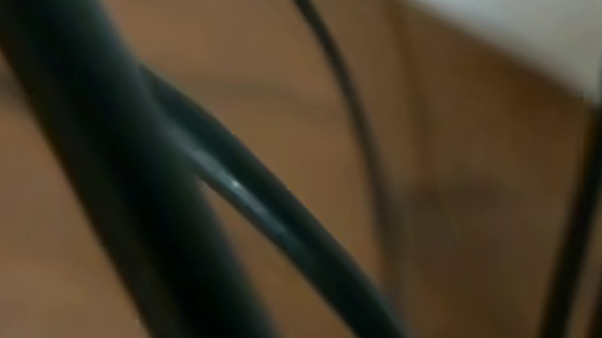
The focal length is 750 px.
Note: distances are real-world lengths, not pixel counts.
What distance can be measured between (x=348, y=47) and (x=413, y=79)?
2.9 centimetres

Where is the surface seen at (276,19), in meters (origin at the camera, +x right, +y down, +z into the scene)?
(-0.008, -0.057, 0.299)

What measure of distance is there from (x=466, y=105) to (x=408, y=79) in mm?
26

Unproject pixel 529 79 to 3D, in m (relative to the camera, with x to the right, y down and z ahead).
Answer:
(0.098, -0.038, 0.314)

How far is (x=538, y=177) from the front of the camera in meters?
0.302

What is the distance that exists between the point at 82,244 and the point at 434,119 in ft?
0.454

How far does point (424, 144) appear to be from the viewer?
297mm

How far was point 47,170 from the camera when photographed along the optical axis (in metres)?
0.268

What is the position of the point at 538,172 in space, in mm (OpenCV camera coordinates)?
(99, 1, 303)

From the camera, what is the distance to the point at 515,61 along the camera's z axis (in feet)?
1.033

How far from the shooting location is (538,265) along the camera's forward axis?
29.2 cm

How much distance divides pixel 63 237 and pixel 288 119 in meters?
0.088

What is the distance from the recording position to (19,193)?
0.869ft

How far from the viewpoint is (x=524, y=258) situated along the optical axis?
0.957 ft

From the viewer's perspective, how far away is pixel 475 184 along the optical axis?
0.296 meters

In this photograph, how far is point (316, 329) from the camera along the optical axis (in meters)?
0.269

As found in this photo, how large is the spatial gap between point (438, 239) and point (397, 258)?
0.019 metres
